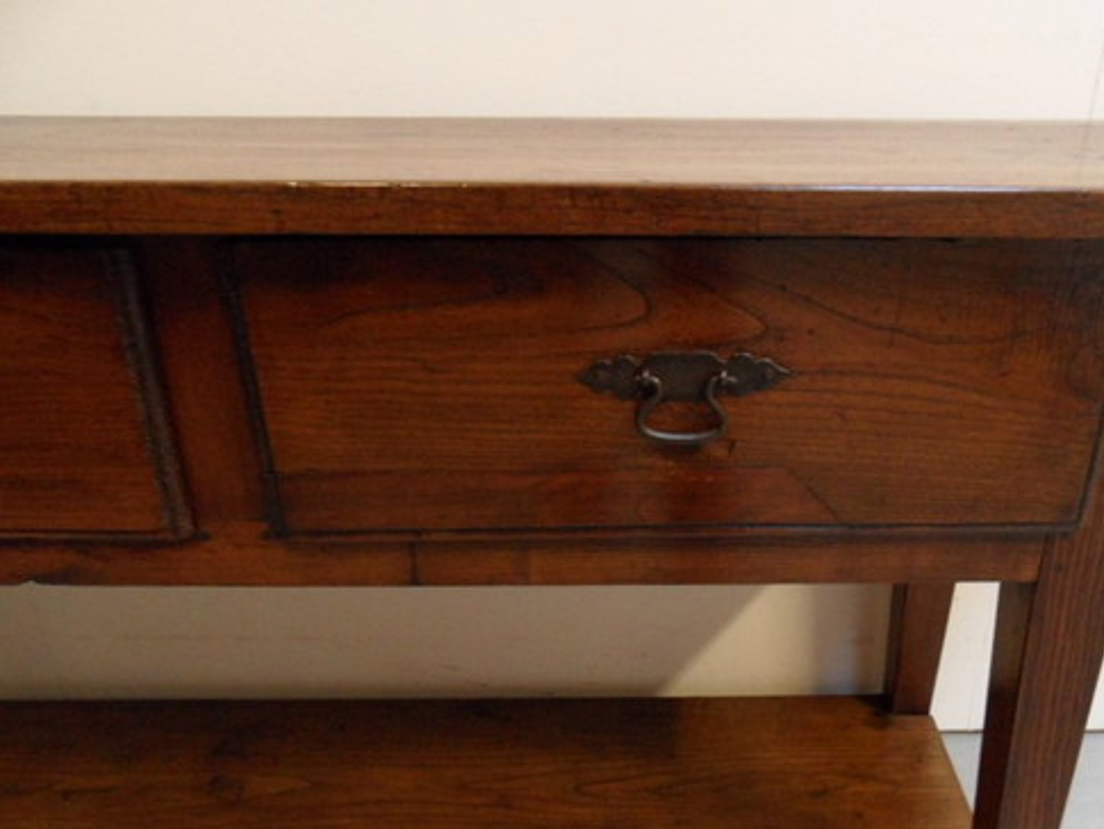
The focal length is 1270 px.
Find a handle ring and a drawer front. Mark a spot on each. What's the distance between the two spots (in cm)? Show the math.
Handle ring: at (658, 399), depth: about 70.1 cm
Drawer front: at (561, 452), depth: about 72.2 cm
Difference in the image plane: about 6.2 cm
Depth difference = 72.2 - 70.1 = 2.1 cm
Straight-line distance = sqrt(difference in the image plane^2 + depth difference^2) = sqrt(6.2^2 + 2.1^2) = 6.5 cm
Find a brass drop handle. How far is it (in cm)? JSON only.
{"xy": [684, 386], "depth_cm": 70.3}
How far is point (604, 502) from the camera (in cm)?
73.7
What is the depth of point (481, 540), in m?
0.757
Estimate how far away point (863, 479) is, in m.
0.729
